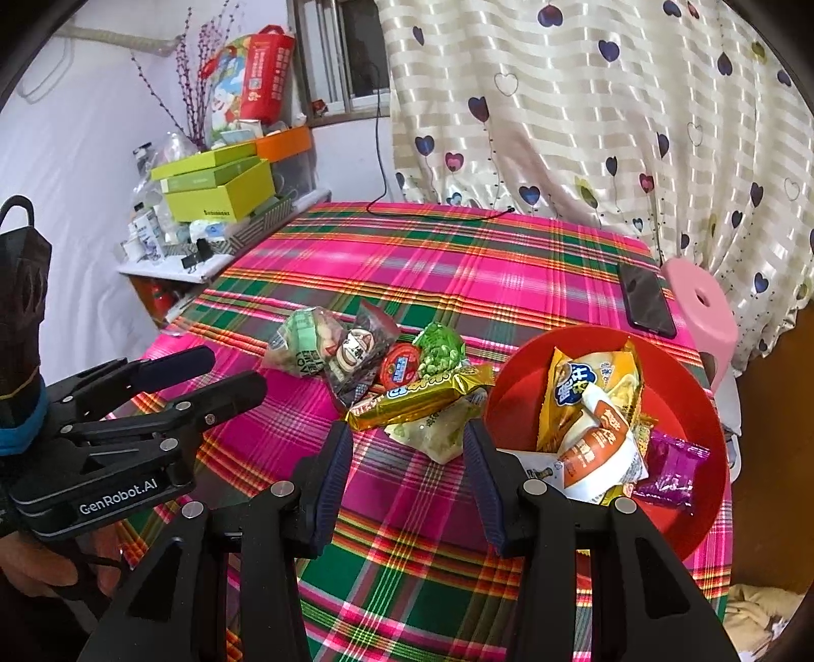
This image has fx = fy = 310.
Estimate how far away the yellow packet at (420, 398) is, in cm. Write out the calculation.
True span ≈ 2.8 cm
Endpoints: (414, 382), (427, 415)
Span in the image = √((427 − 414)² + (415 − 382)²) = 35 px
Distance from the camera = focal length × true span / span in the image = 310 × 2.8 / 35 = 24.8 cm
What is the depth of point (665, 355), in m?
0.214
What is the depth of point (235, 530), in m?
0.063
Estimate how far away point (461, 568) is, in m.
0.172
